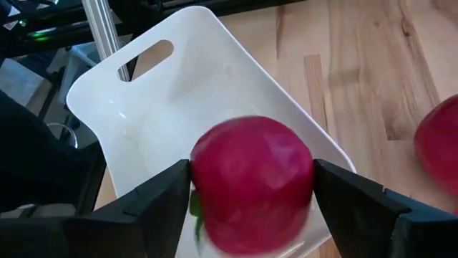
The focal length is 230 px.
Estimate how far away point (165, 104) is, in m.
0.242
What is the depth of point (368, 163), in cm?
18.1
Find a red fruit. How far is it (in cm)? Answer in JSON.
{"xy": [250, 183], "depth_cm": 8.7}
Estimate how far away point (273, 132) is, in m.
0.096
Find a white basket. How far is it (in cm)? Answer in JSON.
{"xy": [179, 93], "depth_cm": 24.1}
